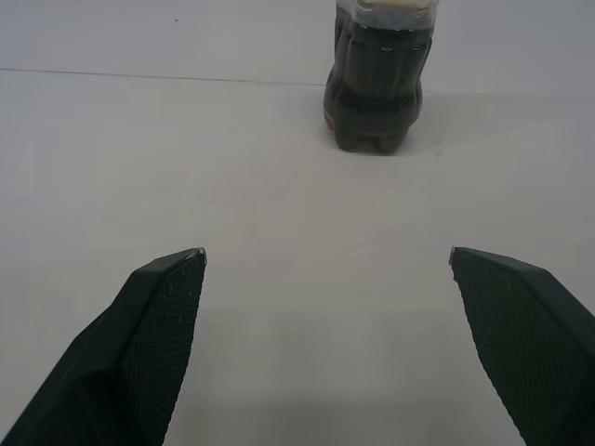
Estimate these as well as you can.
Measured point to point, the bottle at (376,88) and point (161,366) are 169 millimeters apart.
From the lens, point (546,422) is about 65 millimeters away.
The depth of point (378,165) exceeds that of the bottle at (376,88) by 32 millimeters.
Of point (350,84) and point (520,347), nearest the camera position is point (520,347).
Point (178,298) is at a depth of 81 millimeters.
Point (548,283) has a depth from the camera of 71 millimeters.
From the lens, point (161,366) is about 70 millimeters away.
